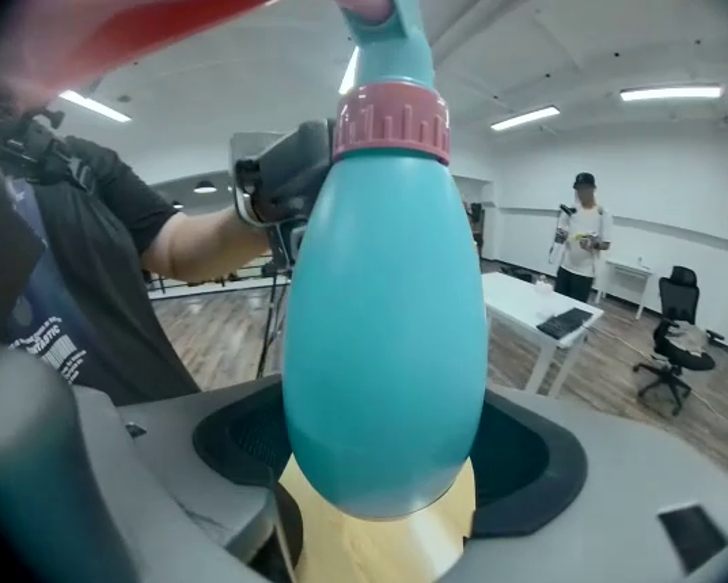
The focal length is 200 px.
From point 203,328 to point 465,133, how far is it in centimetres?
691.2

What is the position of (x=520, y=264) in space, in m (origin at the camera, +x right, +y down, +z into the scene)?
(4.364, -0.696, 4.796)

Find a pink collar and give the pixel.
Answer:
(390,122)

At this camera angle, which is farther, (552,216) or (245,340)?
(552,216)

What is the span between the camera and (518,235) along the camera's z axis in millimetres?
4690

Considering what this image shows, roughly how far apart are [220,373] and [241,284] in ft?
9.199

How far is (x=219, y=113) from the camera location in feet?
9.325

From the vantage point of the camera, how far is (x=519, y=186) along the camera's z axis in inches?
164.94

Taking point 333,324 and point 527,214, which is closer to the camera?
point 333,324

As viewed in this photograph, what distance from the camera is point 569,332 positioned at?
0.720 metres

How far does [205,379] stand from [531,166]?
7.230m

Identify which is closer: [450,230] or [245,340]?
[450,230]

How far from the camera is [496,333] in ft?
7.423

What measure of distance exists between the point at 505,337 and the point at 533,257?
3.812 m

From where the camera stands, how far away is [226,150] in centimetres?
322.8

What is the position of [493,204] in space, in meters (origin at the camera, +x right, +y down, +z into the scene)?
(3.843, -2.553, 5.108)

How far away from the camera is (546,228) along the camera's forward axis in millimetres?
3822

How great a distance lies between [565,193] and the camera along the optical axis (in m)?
3.057
